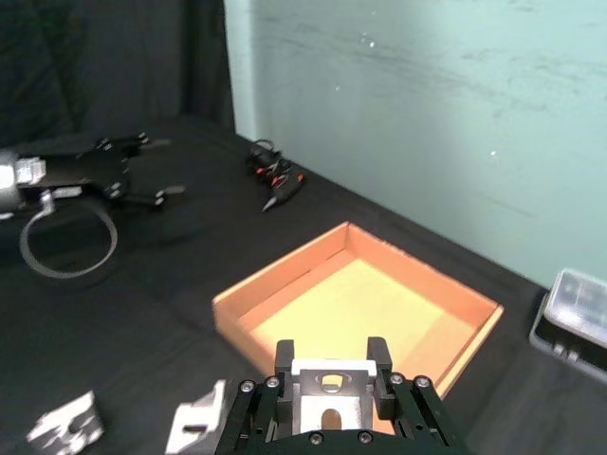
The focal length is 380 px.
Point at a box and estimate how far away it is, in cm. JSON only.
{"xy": [346, 288], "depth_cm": 42.9}
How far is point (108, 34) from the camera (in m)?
0.769
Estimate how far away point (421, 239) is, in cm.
52.0
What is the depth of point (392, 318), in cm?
39.5
